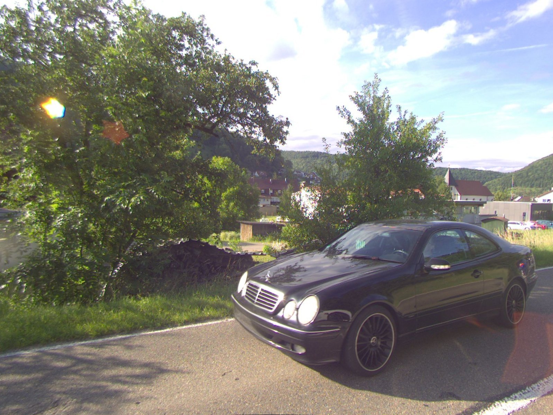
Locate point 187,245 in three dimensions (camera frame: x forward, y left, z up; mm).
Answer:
(7807, 2056, -836)

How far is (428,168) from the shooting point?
1035cm

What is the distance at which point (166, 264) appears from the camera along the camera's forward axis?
734 centimetres

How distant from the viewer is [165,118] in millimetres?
6117

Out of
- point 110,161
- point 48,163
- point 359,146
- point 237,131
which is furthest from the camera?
point 359,146

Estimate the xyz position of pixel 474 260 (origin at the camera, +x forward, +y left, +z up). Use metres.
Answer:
(3.99, -2.32, -0.60)

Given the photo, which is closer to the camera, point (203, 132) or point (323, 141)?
point (323, 141)

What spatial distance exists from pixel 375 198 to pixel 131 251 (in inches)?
267

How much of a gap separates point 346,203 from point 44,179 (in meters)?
8.29

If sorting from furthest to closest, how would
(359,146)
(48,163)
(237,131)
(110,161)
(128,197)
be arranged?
(359,146) > (237,131) > (110,161) > (48,163) > (128,197)

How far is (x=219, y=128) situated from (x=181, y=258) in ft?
13.4

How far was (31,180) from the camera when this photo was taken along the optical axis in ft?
19.7

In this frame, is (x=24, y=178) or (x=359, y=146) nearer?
(x=24, y=178)

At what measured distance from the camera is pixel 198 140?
11.1 metres

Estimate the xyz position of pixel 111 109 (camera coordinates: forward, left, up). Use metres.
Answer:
(5.42, 2.63, 1.50)

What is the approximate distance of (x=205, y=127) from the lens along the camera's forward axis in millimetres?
10041

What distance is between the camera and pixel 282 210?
381 inches

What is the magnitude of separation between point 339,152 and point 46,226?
7.95 metres

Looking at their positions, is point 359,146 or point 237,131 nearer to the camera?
point 237,131

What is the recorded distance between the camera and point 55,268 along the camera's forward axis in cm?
564

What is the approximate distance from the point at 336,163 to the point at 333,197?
901mm

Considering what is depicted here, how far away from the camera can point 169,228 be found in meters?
9.80

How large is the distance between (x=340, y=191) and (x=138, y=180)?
603 centimetres
